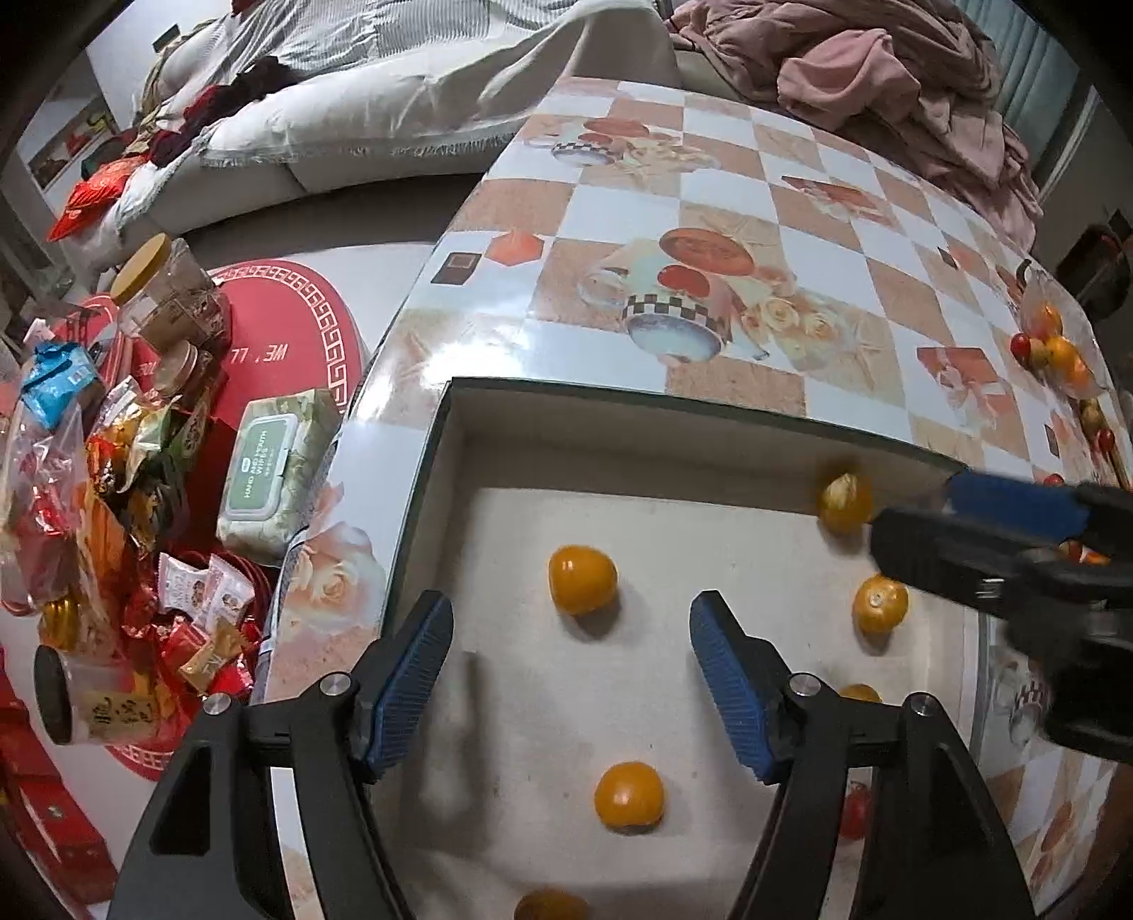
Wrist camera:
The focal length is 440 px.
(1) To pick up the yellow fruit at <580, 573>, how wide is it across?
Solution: Roughly 2.1 cm.
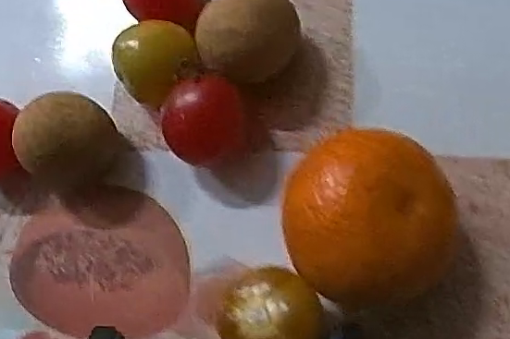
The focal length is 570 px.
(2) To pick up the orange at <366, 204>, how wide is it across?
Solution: Roughly 3.5 cm.
